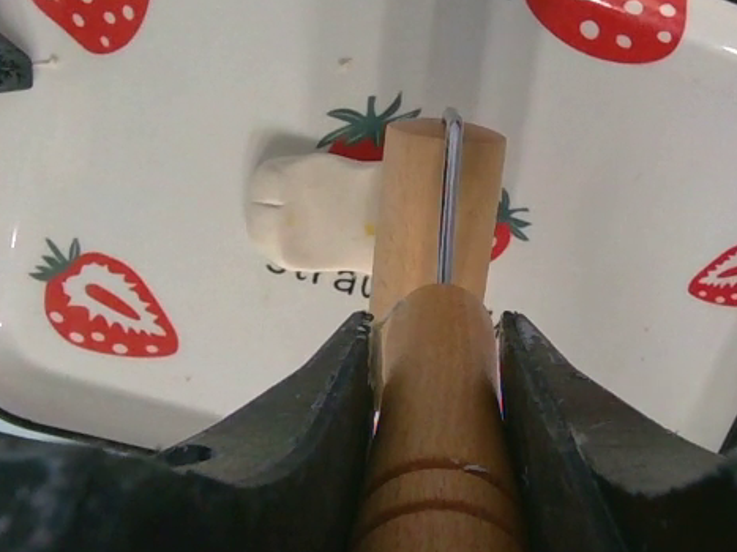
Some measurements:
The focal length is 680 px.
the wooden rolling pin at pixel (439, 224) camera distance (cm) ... 21.1
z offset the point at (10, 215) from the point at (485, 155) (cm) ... 8.2
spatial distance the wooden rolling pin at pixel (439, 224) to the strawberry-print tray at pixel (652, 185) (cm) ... 12.3
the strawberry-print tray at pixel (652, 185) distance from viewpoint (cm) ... 27.9
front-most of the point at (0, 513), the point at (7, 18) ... point at (0, 513)
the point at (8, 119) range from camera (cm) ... 28.4
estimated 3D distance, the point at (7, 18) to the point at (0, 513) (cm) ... 28.0
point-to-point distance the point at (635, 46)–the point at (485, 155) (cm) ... 9.8
